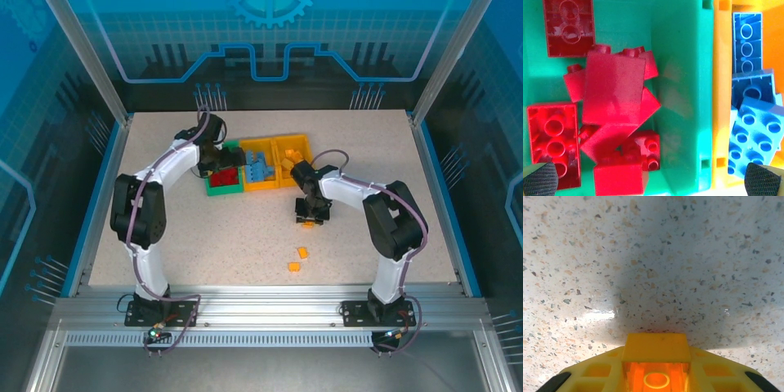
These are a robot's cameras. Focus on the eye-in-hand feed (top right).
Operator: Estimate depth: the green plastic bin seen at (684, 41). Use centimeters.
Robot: about 12.1 centimeters
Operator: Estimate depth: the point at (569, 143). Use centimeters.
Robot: about 14.2 centimeters
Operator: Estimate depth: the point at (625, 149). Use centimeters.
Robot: about 15.0 centimeters
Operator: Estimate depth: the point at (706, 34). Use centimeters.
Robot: about 10.7 centimeters
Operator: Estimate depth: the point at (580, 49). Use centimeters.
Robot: about 13.7 centimeters
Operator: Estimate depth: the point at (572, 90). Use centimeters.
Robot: about 13.1 centimeters
